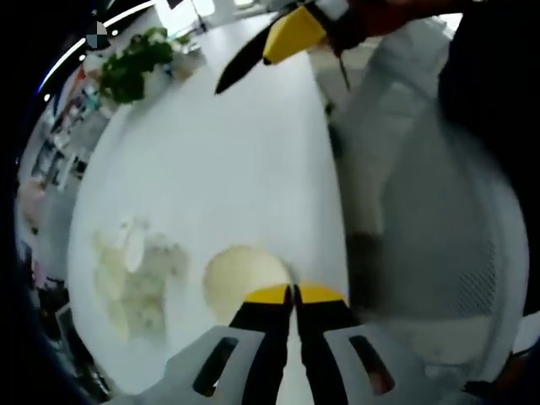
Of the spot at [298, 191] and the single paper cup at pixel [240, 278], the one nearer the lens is the single paper cup at pixel [240, 278].
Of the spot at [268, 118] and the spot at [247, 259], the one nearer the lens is the spot at [247, 259].
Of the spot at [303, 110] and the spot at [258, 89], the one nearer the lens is the spot at [303, 110].
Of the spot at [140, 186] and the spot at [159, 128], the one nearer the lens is the spot at [140, 186].
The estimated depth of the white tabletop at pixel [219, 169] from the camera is 26.2 centimeters.
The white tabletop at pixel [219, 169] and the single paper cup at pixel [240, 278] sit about 19.8 centimeters from each other.
